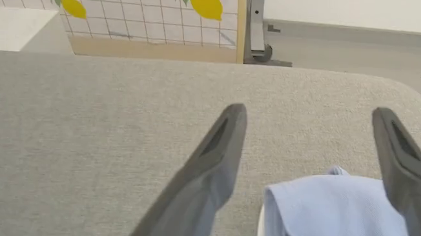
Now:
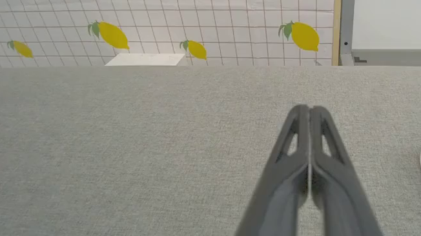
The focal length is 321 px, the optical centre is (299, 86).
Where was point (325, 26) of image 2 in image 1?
out of view
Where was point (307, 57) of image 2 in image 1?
[210, 26]
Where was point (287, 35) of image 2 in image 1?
[185, 0]
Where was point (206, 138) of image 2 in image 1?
out of view
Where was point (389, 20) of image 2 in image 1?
out of view
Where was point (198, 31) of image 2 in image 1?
out of view
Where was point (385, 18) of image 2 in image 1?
out of view
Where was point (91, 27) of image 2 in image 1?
out of view
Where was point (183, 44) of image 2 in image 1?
out of view
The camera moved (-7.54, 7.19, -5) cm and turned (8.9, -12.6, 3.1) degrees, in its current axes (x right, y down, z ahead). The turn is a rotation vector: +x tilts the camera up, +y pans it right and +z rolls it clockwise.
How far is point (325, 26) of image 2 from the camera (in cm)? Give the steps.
Match in image 1: out of view, so can't triangulate
Estimated depth ≈ 90.1 cm
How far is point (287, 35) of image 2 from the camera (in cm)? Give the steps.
Match in image 1: (185, 0)
Lens distortion: small
With the camera's turn undone = (185, 0) rotated by (-8.9, 12.6, -3.1) degrees = (259, 59)
Shift in x = 259 − 287 = -28 px
Pixels from centre = 259 − 299 = -40 px
Depth = (focal length × move right − pixels from centre × move ahead) ÷ shift = (321 × (-7.54) − (-40) × (-5)) ÷ (-28) = (-2420.34 − 200) ÷ (-28) = -2620.34 ÷ (-28) = 93.6 cm
